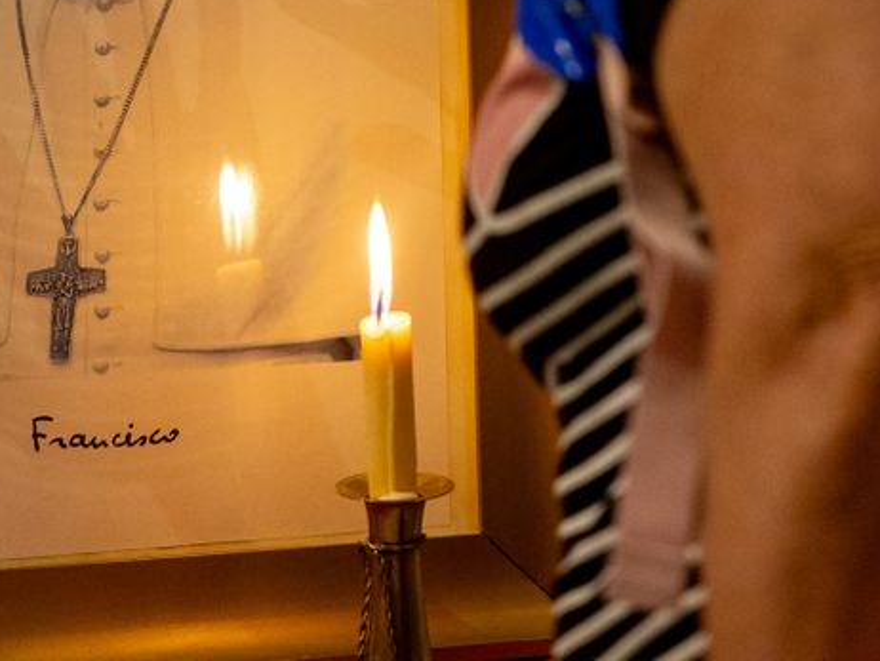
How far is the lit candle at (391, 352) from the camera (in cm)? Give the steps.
Edges: (380, 205), (391, 500)
Physical span ≈ 13.7 cm
Span in the image = √((391 - 380)² + (500 - 205)²) = 295 px
Focal length ≈ 5400 px
Distance from the camera = focal length · physical span / span in the image = 5400 · 13.7 / 295 = 250.8 cm
